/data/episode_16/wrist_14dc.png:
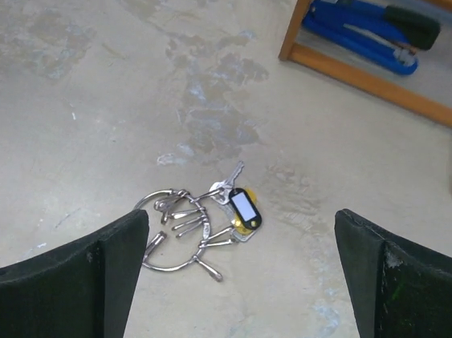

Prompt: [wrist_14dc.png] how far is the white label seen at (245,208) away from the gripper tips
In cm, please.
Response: 18.8cm.

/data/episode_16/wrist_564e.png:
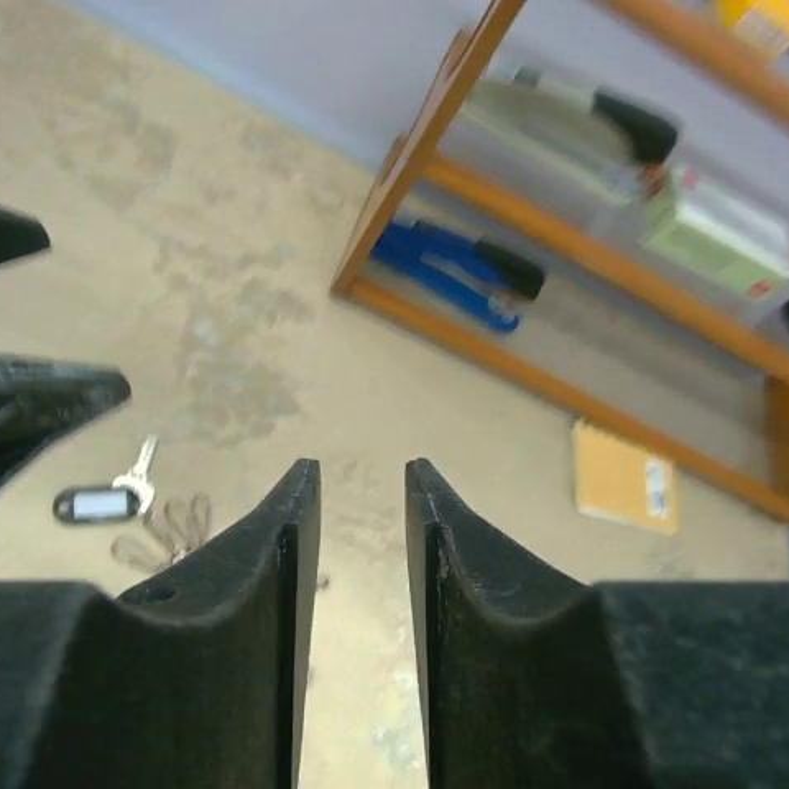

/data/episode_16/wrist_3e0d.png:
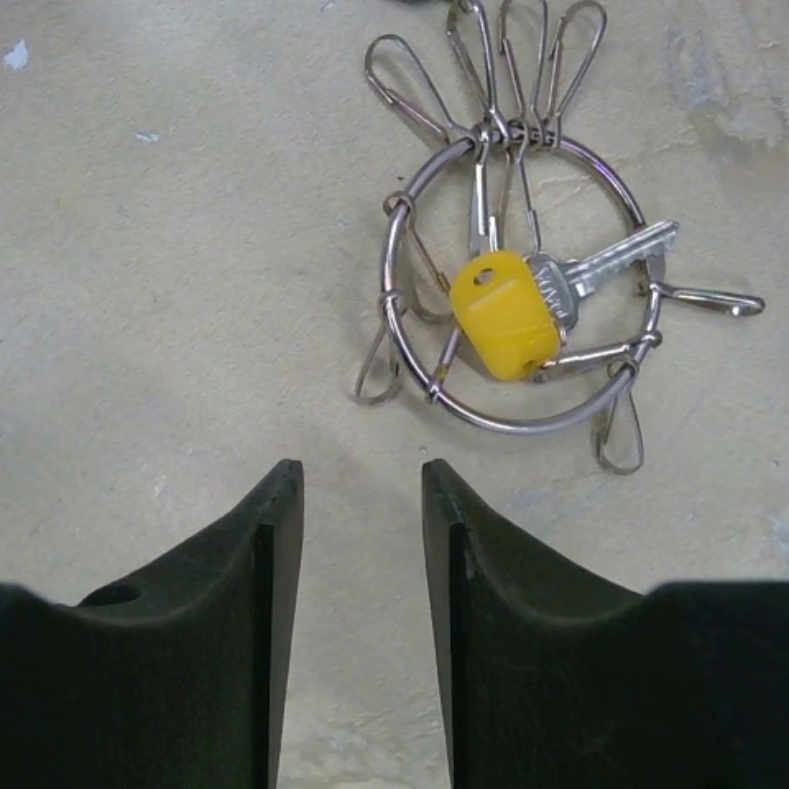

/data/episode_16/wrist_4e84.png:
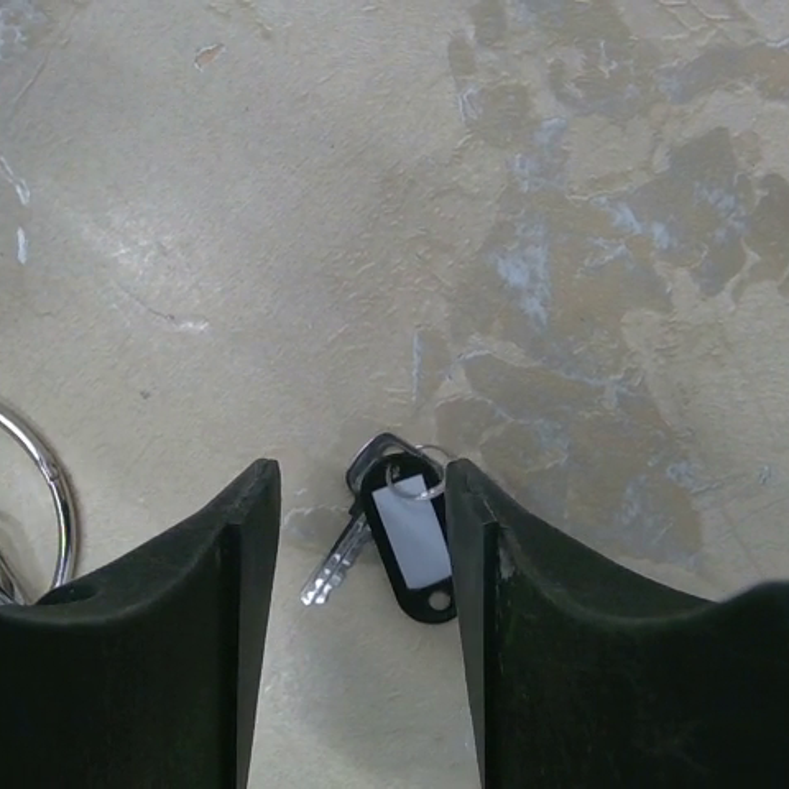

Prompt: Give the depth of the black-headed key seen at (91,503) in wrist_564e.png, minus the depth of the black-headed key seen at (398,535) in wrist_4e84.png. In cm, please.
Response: 20.9cm.

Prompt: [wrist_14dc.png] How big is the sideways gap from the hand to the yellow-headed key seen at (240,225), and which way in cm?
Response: Left: 0.2cm.

